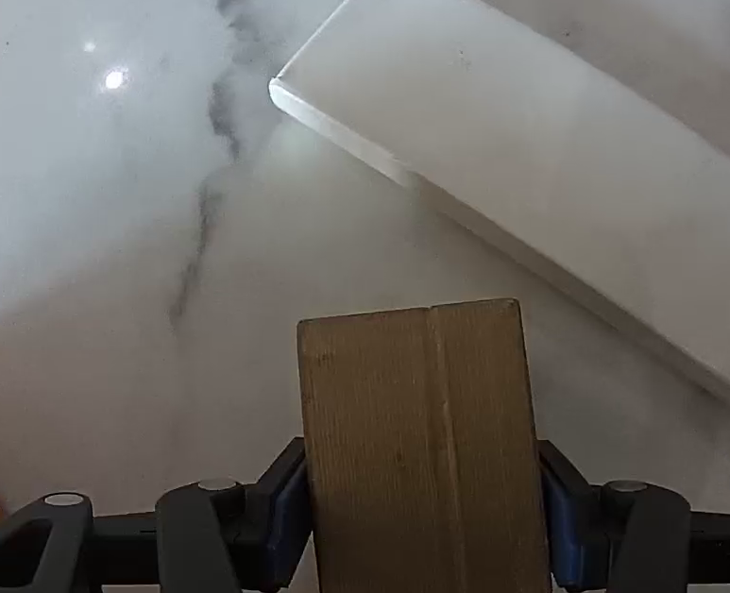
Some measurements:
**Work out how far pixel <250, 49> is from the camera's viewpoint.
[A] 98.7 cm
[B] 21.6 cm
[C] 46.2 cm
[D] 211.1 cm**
[B]

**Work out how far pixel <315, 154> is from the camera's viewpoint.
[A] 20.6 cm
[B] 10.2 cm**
[A]

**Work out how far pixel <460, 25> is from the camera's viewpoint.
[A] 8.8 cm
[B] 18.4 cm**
[B]

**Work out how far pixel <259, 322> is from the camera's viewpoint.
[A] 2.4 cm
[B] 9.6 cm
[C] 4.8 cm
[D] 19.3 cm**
[D]

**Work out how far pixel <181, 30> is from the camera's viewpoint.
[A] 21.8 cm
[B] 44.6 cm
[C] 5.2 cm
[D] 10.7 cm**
[A]

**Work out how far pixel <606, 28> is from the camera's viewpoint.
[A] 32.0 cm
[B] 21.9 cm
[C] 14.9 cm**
[B]

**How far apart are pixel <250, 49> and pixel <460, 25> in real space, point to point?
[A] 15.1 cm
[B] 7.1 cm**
[B]

